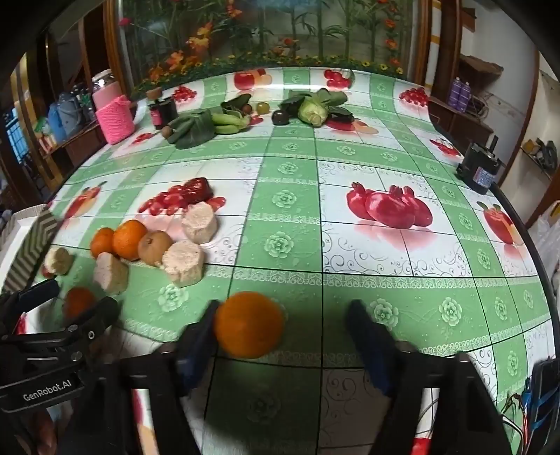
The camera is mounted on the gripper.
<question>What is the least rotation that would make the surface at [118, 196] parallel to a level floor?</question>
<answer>0°</answer>
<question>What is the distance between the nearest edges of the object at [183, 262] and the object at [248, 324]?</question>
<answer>4.0cm</answer>
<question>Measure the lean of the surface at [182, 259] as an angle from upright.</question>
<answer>80°</answer>
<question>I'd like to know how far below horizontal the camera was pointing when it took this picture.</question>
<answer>47°</answer>
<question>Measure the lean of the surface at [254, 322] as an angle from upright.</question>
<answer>67°</answer>
